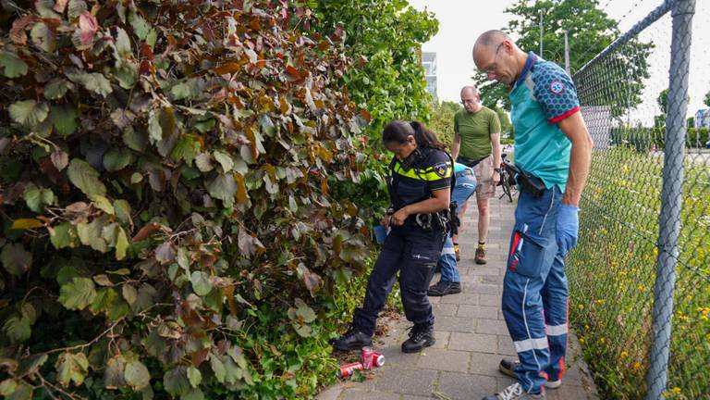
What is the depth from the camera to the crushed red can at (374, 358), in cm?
351.2
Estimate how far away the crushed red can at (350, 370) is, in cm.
340.6
